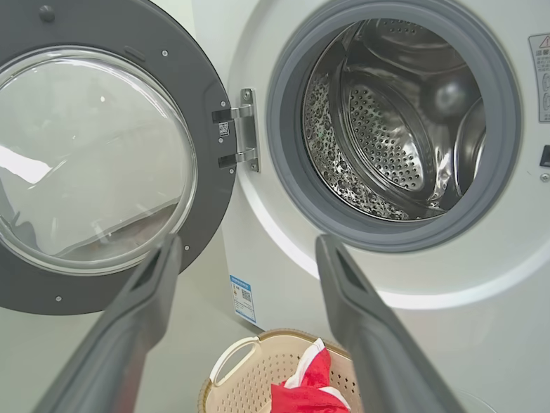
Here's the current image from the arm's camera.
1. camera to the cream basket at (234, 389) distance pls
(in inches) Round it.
21
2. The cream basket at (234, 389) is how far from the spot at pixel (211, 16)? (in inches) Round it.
22
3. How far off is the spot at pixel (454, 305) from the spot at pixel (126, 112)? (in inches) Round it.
18
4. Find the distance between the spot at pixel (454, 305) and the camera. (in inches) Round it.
17
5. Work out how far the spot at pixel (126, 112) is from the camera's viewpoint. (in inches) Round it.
16
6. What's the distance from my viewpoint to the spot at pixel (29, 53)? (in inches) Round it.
14
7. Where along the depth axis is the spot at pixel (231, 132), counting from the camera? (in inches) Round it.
21
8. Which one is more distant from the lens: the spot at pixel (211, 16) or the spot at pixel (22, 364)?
spot at pixel (22, 364)
